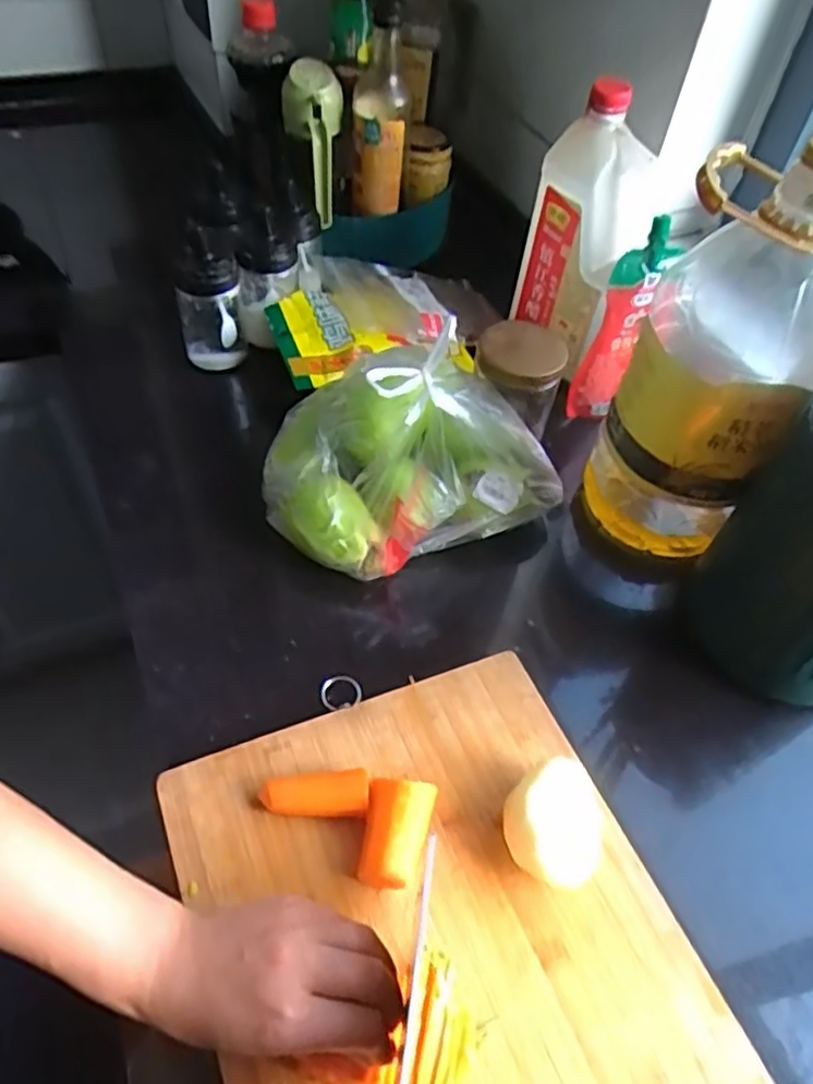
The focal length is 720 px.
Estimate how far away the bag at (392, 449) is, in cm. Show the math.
Endpoints: (267, 519), (513, 409)
Real span ≈ 21.8 cm
Apparent span = √((513 - 267)² + (519 - 409)²) = 269 px
Depth = focal length × real span / apparent span = 720 × 21.8 / 269 = 58.3 cm
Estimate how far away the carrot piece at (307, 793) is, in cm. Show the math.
Endpoints: (257, 799), (369, 792)
Real span ≈ 7.2 cm
Apparent span = √((369 - 257)² + (799 - 792)²) = 112 px
Depth = focal length × real span / apparent span = 720 × 7.2 / 112 = 46.3 cm
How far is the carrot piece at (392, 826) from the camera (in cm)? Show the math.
Endpoints: (404, 778), (387, 888)
Real span ≈ 6.8 cm
Apparent span = √((404 - 387)² + (888 - 778)²) = 111 px
Depth = focal length × real span / apparent span = 720 × 6.8 / 111 = 44.1 cm
